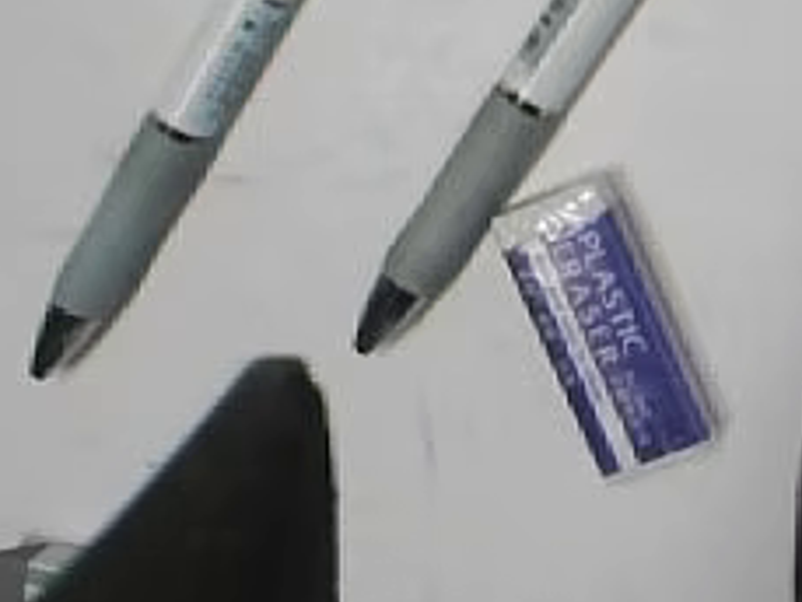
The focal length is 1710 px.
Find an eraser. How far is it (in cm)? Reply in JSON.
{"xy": [572, 250], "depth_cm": 27.7}
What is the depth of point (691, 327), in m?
0.281
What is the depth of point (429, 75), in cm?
28.2
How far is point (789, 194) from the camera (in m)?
0.275
